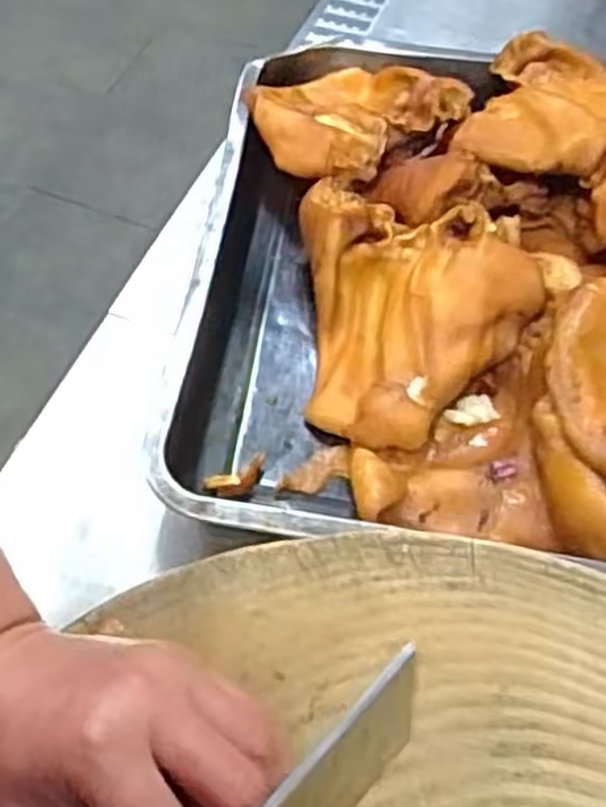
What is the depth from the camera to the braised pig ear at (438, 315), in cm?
52.3
